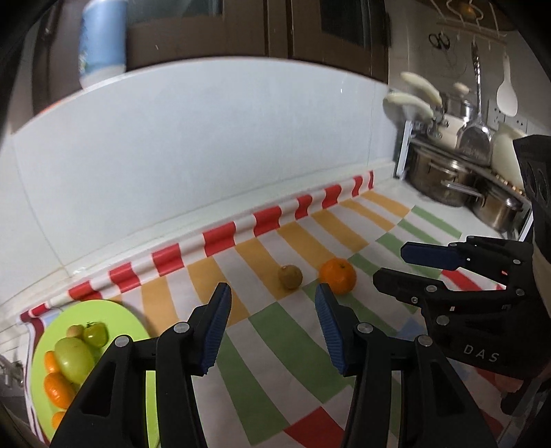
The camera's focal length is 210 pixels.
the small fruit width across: 27 mm
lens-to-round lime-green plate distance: 178 mm
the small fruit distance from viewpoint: 226 mm
